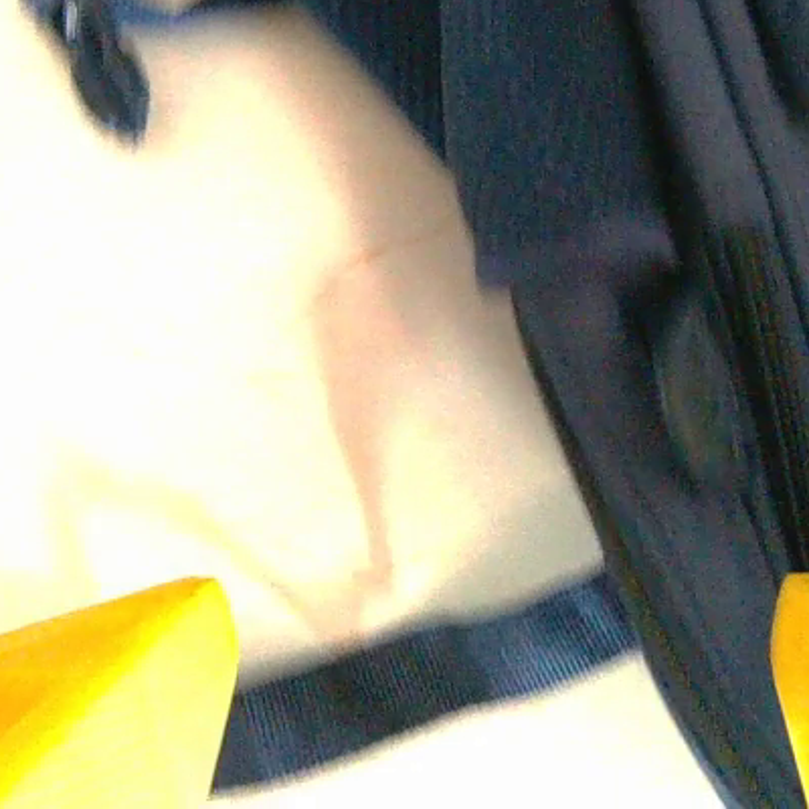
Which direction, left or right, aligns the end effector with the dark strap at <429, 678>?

left

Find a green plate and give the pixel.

not in the image

